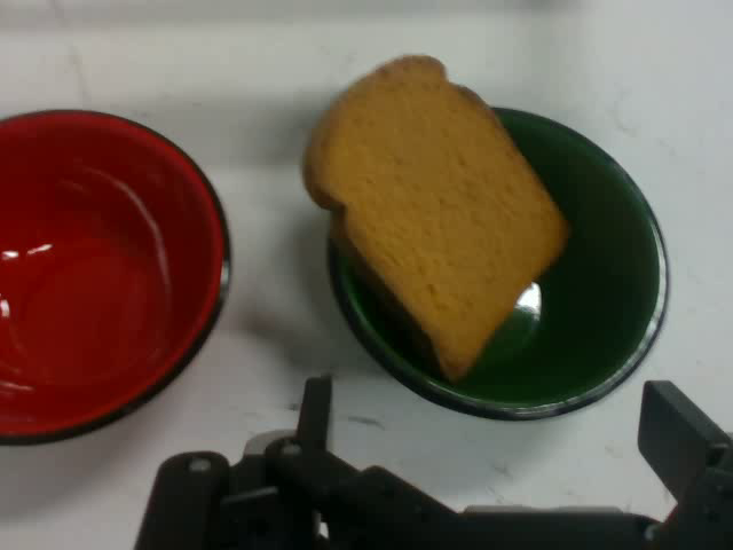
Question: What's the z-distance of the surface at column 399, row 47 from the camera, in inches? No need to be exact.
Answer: The camera is 17 in from the surface at column 399, row 47.

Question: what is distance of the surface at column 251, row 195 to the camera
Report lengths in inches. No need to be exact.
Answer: Around 15 in.

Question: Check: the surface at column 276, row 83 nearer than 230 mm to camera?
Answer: no

